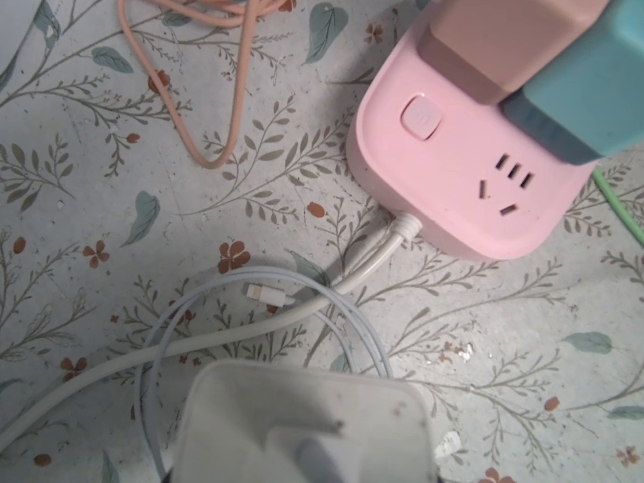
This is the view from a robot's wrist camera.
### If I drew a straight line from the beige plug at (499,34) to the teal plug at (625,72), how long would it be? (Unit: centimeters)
3.7 centimeters

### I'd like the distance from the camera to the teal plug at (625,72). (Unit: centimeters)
10.2 centimeters

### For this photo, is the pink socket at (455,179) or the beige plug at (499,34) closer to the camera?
the beige plug

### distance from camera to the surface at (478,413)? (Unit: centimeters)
16.2 centimeters

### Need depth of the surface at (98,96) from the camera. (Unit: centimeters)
15.4 centimeters

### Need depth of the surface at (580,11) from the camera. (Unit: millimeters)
95 millimeters

